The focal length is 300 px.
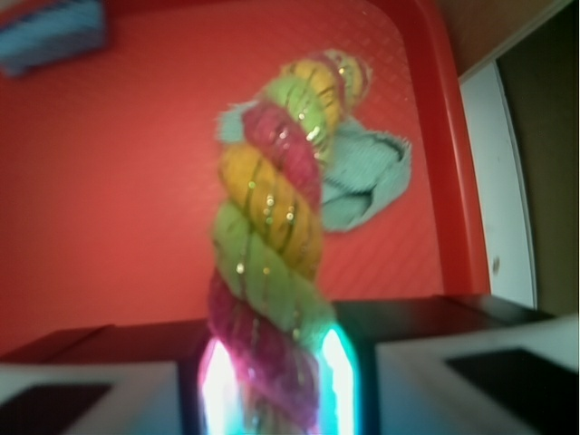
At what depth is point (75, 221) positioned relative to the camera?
0.160 metres

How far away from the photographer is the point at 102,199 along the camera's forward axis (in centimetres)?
16.1

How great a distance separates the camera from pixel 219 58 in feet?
0.539

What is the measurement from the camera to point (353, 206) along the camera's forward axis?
152mm

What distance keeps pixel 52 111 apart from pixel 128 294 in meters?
0.113

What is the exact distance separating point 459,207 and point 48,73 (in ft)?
0.795

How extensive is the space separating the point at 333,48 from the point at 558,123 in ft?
0.420

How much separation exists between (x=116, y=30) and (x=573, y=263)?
0.947 ft

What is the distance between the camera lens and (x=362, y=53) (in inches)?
6.58

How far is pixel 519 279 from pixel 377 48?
0.164m

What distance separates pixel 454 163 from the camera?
15.1 cm

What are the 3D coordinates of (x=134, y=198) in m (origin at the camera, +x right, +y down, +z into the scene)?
(-0.077, -0.013, 0.162)

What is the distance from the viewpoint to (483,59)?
142mm

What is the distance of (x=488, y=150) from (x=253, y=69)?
14.7 cm

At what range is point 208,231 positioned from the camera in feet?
0.531

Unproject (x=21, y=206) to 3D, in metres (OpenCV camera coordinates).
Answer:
(-0.145, -0.009, 0.160)

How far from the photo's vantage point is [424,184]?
0.547 feet

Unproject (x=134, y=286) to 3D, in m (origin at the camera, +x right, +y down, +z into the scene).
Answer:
(-0.077, 0.035, 0.161)
